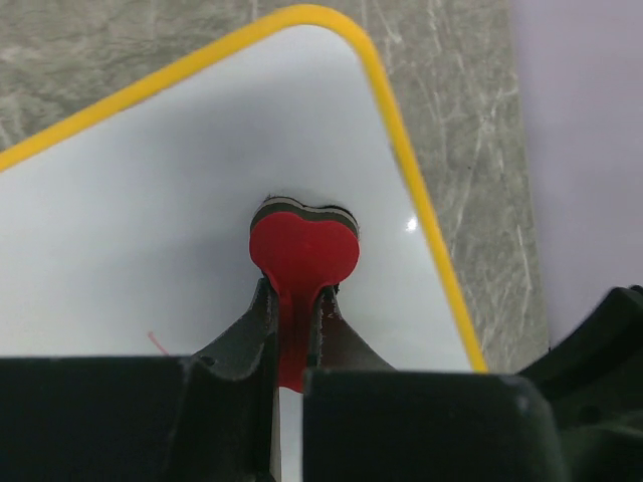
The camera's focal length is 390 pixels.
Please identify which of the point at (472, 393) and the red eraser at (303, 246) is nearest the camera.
the point at (472, 393)

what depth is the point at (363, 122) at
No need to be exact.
roughly 128 millimeters

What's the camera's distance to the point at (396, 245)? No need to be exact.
roughly 148 millimeters

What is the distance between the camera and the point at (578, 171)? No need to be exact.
roughly 538 millimeters

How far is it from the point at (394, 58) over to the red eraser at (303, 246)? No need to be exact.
roughly 333 millimeters

